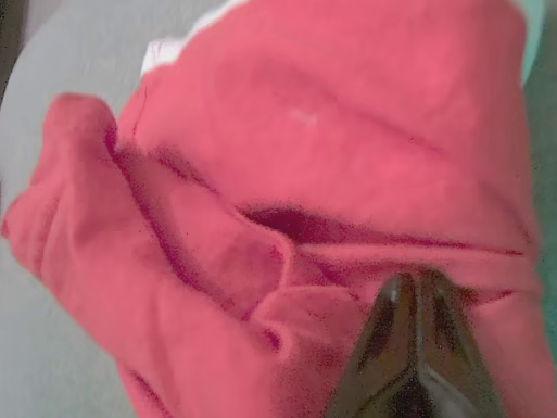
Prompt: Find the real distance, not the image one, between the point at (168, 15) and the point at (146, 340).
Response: 0.224 m.

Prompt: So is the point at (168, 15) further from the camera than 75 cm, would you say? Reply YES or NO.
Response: NO.

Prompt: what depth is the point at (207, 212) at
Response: 0.148 m.

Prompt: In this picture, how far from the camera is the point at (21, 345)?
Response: 0.443 m.

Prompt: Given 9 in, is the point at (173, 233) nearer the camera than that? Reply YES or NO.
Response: YES.

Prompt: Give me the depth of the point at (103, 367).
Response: 0.303 m.

